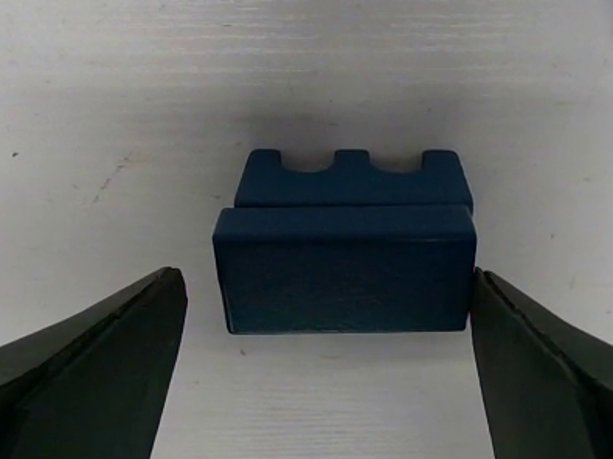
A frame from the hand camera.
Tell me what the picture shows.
A dark blue block with a notched edge sits on a pale, scuffed surface, with two dark gripper fingers on either side.
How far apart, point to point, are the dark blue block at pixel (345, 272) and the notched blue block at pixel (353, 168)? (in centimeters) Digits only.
3.3
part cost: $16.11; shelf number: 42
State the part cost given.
$16.11
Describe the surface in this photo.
A pale, scuffed, whitish surface
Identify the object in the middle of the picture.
A dark blue notched block
